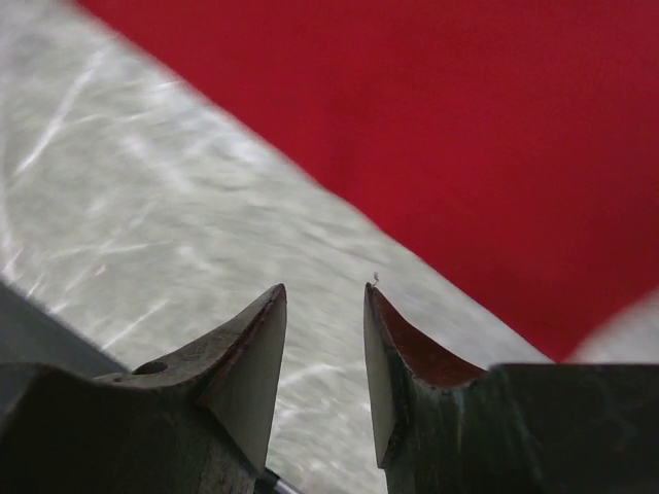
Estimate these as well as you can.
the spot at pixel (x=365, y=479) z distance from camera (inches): 11
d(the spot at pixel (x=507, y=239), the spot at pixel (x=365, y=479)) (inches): 8
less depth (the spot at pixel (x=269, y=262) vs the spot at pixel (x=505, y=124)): spot at pixel (x=505, y=124)
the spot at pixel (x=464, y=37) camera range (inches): 6
